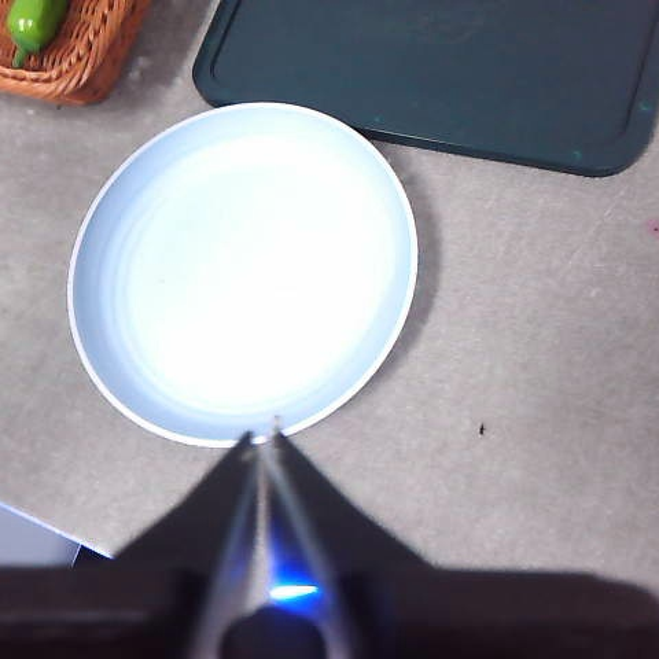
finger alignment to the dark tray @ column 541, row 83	153 mm to the right, 74 mm up
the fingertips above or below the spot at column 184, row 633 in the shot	Above
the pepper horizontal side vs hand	Left
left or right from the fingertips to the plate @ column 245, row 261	Left
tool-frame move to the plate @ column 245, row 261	11 mm to the left, 23 mm down, 250 mm forward
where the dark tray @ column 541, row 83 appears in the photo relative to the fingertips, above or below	Above
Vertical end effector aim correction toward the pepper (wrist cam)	Up
